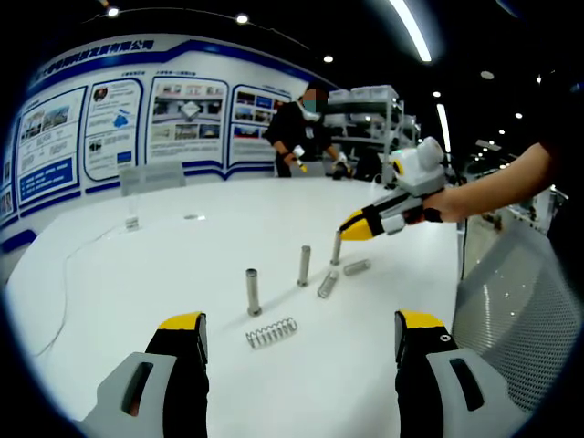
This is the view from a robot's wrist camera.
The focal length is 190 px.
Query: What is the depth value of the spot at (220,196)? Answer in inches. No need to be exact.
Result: 29
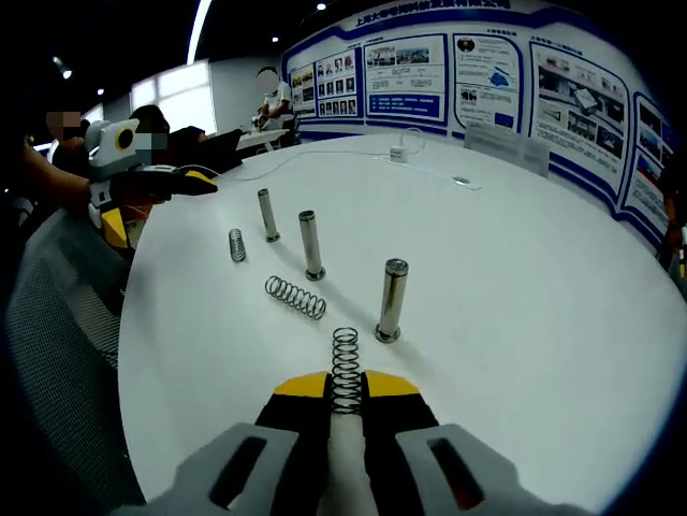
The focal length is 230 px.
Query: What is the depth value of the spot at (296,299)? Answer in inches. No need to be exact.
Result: 7
